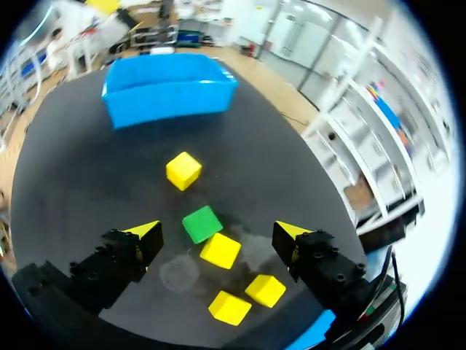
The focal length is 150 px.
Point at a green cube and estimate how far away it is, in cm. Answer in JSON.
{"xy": [202, 223], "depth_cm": 14.5}
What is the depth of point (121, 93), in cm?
15.9
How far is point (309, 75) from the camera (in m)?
2.292
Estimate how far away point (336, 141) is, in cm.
104.7
